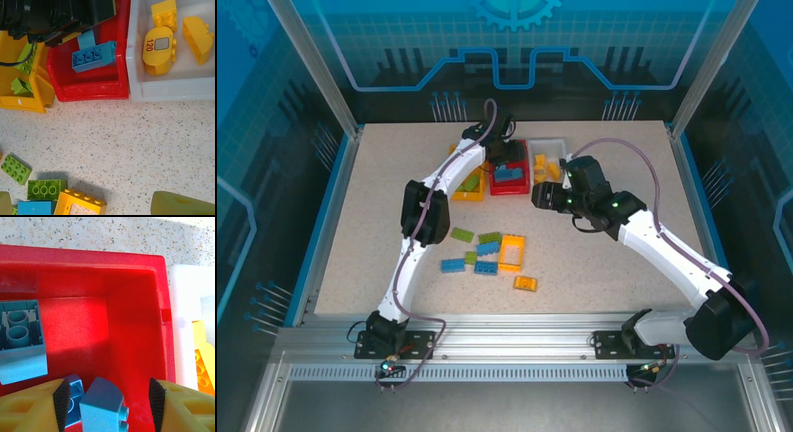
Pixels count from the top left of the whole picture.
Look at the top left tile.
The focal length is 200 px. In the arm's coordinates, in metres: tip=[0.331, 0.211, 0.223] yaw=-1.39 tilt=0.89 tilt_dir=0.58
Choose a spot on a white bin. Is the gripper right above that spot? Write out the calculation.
White bin: pixel (180, 87)
Going straight down, the gripper lands at: (148, 198)
Offset right in the picture ~ 0.061 m
Offset up in the picture ~ 0.130 m
Picture right, in the arm's axes = (cos(yaw), sin(yaw)) = (cos(-1.39), sin(-1.39)) = (0.180, -0.984)
Picture up, in the arm's axes = (-sin(yaw), cos(yaw)) = (0.984, 0.180)
Move = offset right * picture right + offset up * picture up = 0.061 * (0.180, -0.984) + 0.130 * (0.984, 0.180) = (0.139, -0.037) m
Goal = tip + move = (0.331, 0.211) + (0.139, -0.037) = (0.470, 0.174) m
Length of the move = sqrt(0.139**2 + (-0.037)**2) = 0.144 m
Lined up (within 0.02 m)? 0.144 >= 0.02, so no
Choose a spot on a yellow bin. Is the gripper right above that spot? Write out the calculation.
Yellow bin: pixel (4, 98)
Going straight down, the gripper lands at: (148, 198)
Offset right in the picture ~ -0.234 m
Offset up in the picture ~ 0.182 m
Picture right, in the arm's axes = (cos(yaw), sin(yaw)) = (cos(-1.39), sin(-1.39)) = (0.180, -0.984)
Picture up, in the arm's axes = (-sin(yaw), cos(yaw)) = (0.984, 0.180)
Move = offset right * picture right + offset up * picture up = -0.234 * (0.180, -0.984) + 0.182 * (0.984, 0.180) = (0.137, 0.263) m
Goal = tip + move = (0.331, 0.211) + (0.137, 0.263) = (0.468, 0.474) m
Length of the move = sqrt(0.137**2 + 0.263**2) = 0.297 m
Lined up (within 0.02 m)? 0.297 >= 0.02, so no
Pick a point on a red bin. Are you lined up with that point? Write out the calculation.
Red bin: pixel (87, 88)
Going straight down, the gripper lands at: (148, 198)
Offset right in the picture ~ -0.063 m
Offset up in the picture ~ 0.160 m
Picture right, in the arm's axes = (cos(yaw), sin(yaw)) = (cos(-1.39), sin(-1.39)) = (0.180, -0.984)
Picture up, in the arm's axes = (-sin(yaw), cos(yaw)) = (0.984, 0.180)
Move = offset right * picture right + offset up * picture up = -0.063 * (0.180, -0.984) + 0.160 * (0.984, 0.180) = (0.146, 0.091) m
Goal = tip + move = (0.331, 0.211) + (0.146, 0.091) = (0.477, 0.302) m
Length of the move = sqrt(0.146**2 + 0.091**2) = 0.172 m
Lined up (within 0.02 m)? 0.172 >= 0.02, so no
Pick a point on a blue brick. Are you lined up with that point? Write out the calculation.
Blue brick: pixel (93, 55)
Going straight down, the gripper lands at: (148, 198)
Offset right in the picture ~ -0.058 m
Offset up in the picture ~ 0.231 m
Picture right, in the arm's axes = (cos(yaw), sin(yaw)) = (cos(-1.39), sin(-1.39)) = (0.180, -0.984)
Picture up, in the arm's axes = (-sin(yaw), cos(yaw)) = (0.984, 0.180)
Move = offset right * picture right + offset up * picture up = -0.058 * (0.180, -0.984) + 0.231 * (0.984, 0.180) = (0.217, 0.099) m
Goal = tip + move = (0.331, 0.211) + (0.217, 0.099) = (0.548, 0.310) m
Length of the move = sqrt(0.217**2 + 0.099**2) = 0.239 m
Lined up (within 0.02 m)? 0.239 >= 0.02, so no
